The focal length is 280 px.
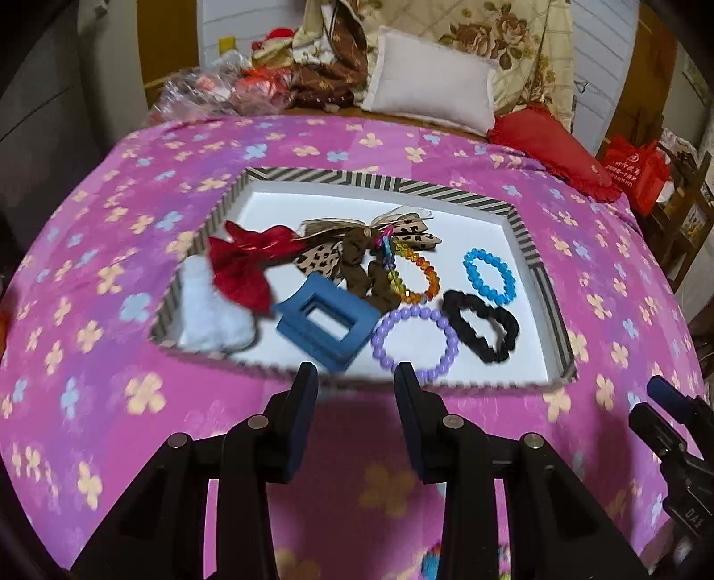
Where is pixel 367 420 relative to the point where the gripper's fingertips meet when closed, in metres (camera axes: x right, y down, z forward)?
(0.007, 0.048, 0.045)

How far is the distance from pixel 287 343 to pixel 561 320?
236 millimetres

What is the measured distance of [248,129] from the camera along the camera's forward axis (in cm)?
46.3

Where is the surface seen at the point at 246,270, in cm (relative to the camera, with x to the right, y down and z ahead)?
(-8.5, -2.3, 19.8)

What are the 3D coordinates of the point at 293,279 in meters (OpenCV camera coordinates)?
(-0.056, -0.018, 0.236)

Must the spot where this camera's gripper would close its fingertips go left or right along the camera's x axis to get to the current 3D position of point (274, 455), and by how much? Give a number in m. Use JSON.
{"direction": "left", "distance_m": 0.024}

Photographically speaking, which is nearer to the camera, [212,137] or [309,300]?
[309,300]

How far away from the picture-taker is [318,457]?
0.158 meters

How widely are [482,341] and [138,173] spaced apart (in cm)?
59.8

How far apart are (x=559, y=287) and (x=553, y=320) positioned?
9.5 centimetres

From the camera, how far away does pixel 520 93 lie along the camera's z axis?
0.618m

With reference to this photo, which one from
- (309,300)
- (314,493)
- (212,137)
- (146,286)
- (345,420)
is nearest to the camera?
(314,493)

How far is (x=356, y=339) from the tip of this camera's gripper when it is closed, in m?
0.054

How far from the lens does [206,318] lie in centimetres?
16.4

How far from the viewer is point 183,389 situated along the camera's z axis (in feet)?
0.564

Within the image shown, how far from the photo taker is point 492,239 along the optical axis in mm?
297

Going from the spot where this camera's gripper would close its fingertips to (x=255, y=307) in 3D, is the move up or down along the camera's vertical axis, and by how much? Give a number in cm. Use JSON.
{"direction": "up", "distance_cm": 3.0}

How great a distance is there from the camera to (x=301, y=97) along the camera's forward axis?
626mm

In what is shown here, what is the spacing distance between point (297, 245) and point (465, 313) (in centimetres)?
16.1

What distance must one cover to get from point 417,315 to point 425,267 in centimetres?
5.3

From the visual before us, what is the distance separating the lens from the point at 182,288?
6.81 inches

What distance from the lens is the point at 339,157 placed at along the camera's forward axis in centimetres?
38.6

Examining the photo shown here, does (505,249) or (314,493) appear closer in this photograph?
(314,493)

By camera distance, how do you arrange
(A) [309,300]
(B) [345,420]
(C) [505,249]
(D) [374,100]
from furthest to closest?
(D) [374,100], (C) [505,249], (A) [309,300], (B) [345,420]

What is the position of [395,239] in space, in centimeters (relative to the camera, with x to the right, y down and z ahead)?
(3.5, -5.6, 24.8)

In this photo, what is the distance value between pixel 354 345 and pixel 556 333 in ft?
0.598
